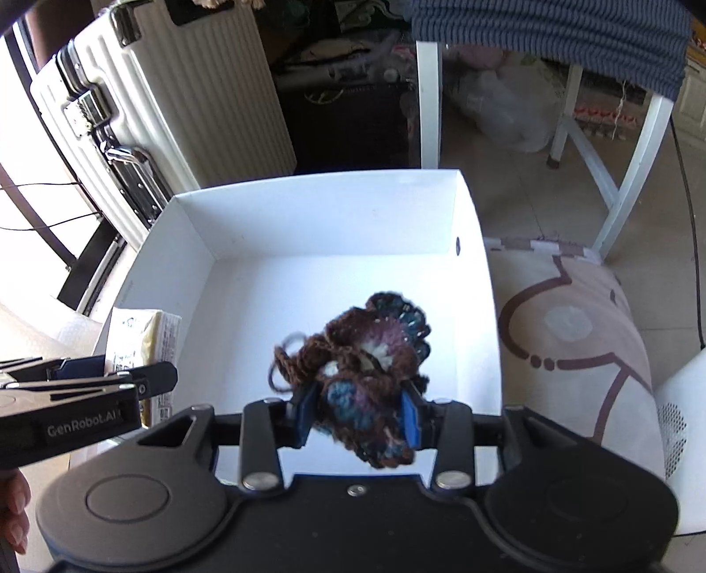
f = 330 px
The estimated distance from the surface at x=342, y=462 to the surface at x=398, y=117 is 60.8cm.
Of the surface at x=445, y=159 and the surface at x=605, y=335, the one in front from the camera's view is the surface at x=605, y=335.
The surface at x=605, y=335 and the surface at x=445, y=159 sit about 61.4cm from each other.
Along the camera's viewing axis, the surface at x=158, y=103 is 25.4cm out.
From the viewpoint of this photo, the surface at x=505, y=311 is 31.6cm away.
Relative to the surface at x=342, y=462, the surface at x=533, y=95 is further back by 37.6cm.
The surface at x=398, y=117 lies at roughly 57.5cm from the camera.
